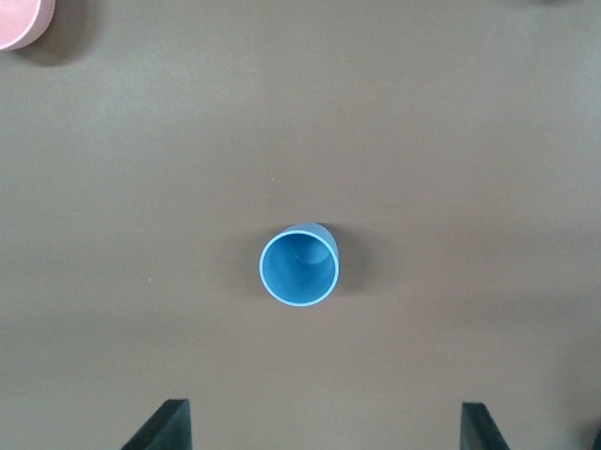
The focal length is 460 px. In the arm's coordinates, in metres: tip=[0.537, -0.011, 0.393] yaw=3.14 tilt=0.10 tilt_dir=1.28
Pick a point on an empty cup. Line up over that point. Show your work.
Empty cup: pixel (297, 265)
Where the gripper would land: (356, 228)
Offset right in the picture ~ -0.071 m
Offset up in the picture ~ -0.042 m
Picture right, in the arm's axes = (cos(yaw), sin(yaw)) = (cos(3.14), sin(3.14)) = (-1.000, 0.002)
Picture up, in the arm's axes = (-sin(yaw), cos(yaw)) = (-0.002, -1.000)
Move = offset right * picture right + offset up * picture up = -0.071 * (-1.000, 0.002) + (-0.042) * (-0.002, -1.000) = (0.071, 0.042) m
New position = tip + move = (0.537, -0.011) + (0.071, 0.042) = (0.608, 0.031) m
Distance to move = sqrt(0.071**2 + 0.042**2) = 0.082 m
Lined up before moving (within 0.02 m)? 0.082 >= 0.02, so no
